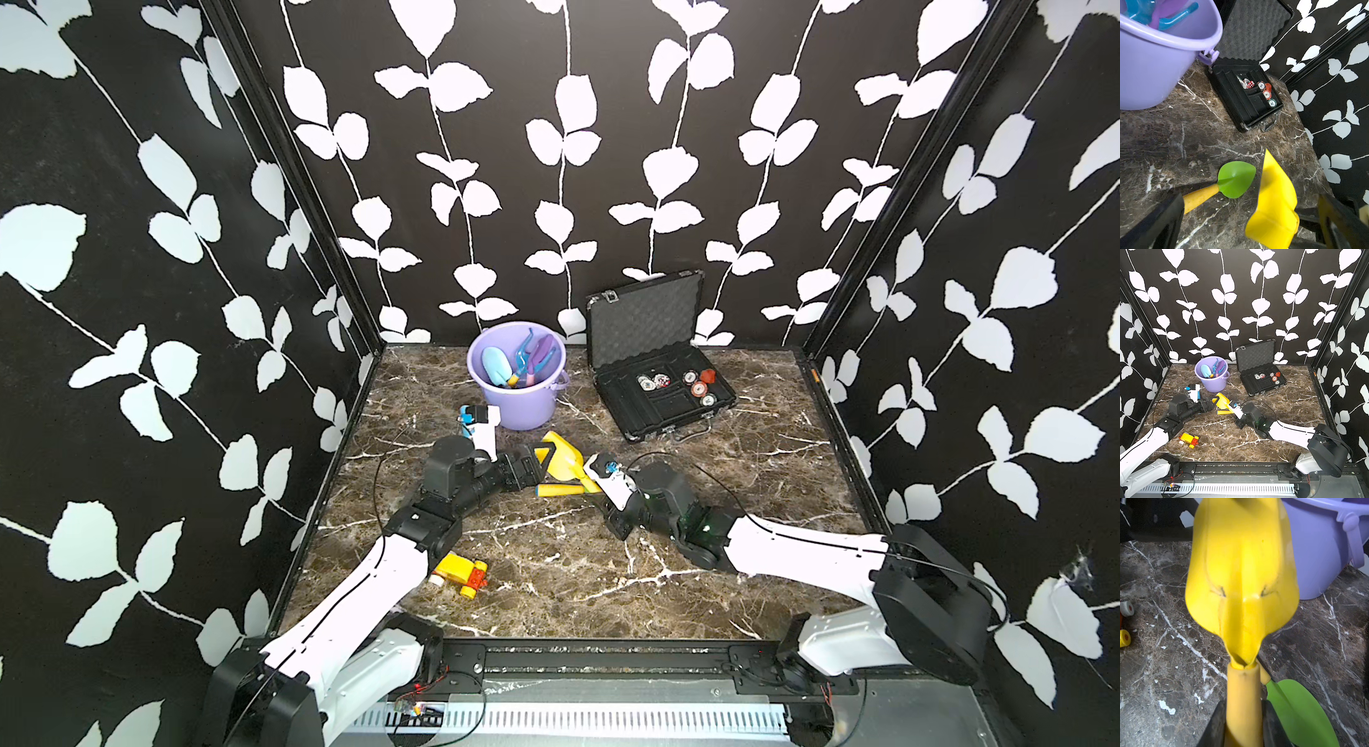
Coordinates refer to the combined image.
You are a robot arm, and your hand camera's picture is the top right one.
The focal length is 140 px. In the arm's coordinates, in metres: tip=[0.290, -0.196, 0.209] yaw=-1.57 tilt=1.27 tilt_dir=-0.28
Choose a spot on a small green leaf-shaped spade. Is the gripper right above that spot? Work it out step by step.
Small green leaf-shaped spade: pixel (1236, 178)
Going straight down, the gripper lands at: (1165, 224)
Gap right in the image ≈ 0.118 m
Gap up in the image ≈ 0.086 m
Image right, in the arm's axes = (cos(yaw), sin(yaw)) = (cos(-1.57), sin(-1.57)) = (0.001, -1.000)
Image up, in the arm's axes = (-sin(yaw), cos(yaw)) = (1.000, 0.001)
Move = gap right · image right + gap up · image up = 0.118 · (0.001, -1.000) + 0.086 · (1.000, 0.001) = (0.086, -0.118) m
Target = tip + move = (0.290, -0.196) + (0.086, -0.118) = (0.376, -0.314) m
Length of the move = √(0.086² + (-0.118)²) = 0.146 m
Lined up (within 0.02 m)? 0.146 ≥ 0.02, so no
